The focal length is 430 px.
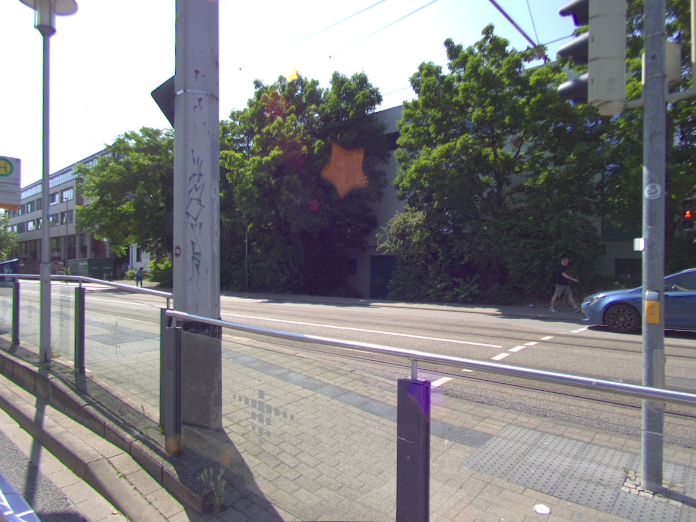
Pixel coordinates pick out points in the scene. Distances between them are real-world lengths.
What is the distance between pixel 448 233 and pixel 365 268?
938 cm

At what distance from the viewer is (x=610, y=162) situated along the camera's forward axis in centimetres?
1466

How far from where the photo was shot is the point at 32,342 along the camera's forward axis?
6716mm

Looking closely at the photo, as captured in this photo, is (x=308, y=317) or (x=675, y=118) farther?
(x=308, y=317)

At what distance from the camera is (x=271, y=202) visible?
22791 millimetres

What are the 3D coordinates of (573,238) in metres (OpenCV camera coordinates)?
(7.47, -0.74, 14.63)

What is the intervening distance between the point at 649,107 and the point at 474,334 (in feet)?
20.7

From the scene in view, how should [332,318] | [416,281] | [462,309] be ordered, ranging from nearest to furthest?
1. [332,318]
2. [462,309]
3. [416,281]

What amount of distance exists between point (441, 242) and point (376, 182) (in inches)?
322

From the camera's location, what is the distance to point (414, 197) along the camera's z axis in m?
21.1

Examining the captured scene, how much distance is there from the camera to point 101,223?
1170 inches

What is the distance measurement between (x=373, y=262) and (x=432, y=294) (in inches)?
405

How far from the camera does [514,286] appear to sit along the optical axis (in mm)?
19209

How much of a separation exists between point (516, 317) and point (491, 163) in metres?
5.19

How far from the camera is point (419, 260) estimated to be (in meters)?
18.5

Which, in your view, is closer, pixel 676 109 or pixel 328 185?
pixel 676 109

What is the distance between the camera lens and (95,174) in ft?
96.2

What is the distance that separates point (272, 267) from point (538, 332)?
18.3 metres

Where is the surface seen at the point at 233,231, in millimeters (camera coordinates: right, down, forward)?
(-7215, -1798, 27142)

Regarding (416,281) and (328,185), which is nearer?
(416,281)

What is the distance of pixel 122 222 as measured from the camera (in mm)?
32810

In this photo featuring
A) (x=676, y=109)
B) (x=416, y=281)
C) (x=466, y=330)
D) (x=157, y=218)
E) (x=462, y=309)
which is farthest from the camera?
(x=157, y=218)

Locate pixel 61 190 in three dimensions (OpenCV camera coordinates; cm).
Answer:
(-4671, -1118, 6926)
